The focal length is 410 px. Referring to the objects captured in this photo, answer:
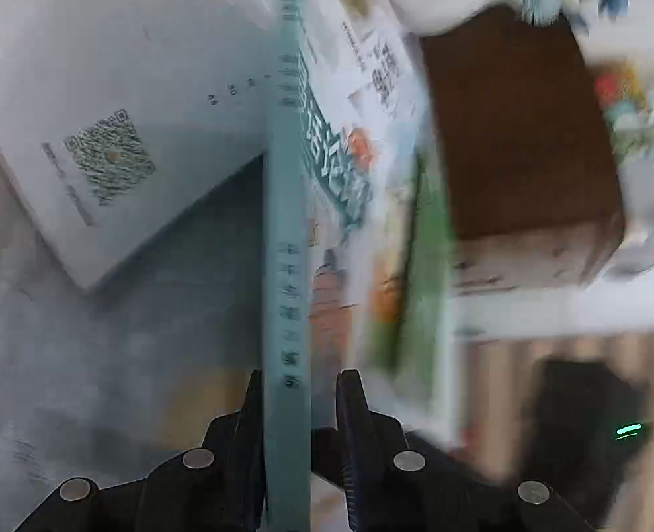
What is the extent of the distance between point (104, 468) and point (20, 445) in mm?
31

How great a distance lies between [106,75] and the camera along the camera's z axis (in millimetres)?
100

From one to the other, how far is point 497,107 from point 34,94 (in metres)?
0.536

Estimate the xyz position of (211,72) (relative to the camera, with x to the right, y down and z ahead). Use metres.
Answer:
(-0.042, -0.073, 0.135)

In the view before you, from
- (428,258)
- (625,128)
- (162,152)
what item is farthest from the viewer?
(625,128)

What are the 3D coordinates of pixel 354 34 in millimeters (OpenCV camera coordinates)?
(21, -159, 247)

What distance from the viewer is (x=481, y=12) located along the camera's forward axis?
0.497 m

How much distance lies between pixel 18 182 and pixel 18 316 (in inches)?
1.52

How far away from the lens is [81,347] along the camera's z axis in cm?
10.7

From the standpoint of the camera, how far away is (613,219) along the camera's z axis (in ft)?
1.295

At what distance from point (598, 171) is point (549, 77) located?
144 mm

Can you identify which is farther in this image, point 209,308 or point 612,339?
point 612,339

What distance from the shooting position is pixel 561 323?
4.928ft

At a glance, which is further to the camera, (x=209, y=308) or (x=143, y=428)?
(x=209, y=308)

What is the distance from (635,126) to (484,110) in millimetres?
491

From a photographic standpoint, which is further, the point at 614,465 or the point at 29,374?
the point at 614,465

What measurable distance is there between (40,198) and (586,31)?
2.216ft

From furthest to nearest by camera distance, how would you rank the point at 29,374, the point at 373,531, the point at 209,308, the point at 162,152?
1. the point at 209,308
2. the point at 162,152
3. the point at 29,374
4. the point at 373,531

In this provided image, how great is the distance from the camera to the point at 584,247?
50.4 cm

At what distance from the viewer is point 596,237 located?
0.441m

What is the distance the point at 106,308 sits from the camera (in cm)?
11.7

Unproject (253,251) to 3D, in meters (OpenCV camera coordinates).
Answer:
(-0.033, -0.007, 0.178)

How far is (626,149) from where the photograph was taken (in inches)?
25.67
